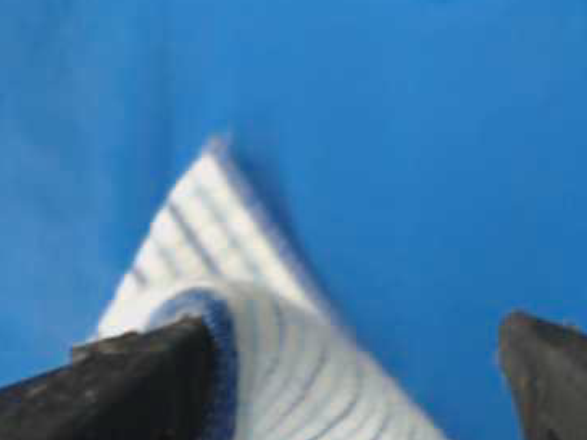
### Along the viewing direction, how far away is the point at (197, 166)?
Around 43.8 cm.

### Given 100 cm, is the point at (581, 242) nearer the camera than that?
yes

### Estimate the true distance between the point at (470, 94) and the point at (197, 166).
I get 11.9 cm.

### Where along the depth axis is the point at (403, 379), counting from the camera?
Roughly 41.5 cm.

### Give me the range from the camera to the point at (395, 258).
The depth is 43.0 cm.

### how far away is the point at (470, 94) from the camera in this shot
44.5 cm or so.

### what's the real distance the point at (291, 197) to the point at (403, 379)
The distance is about 8.9 cm.

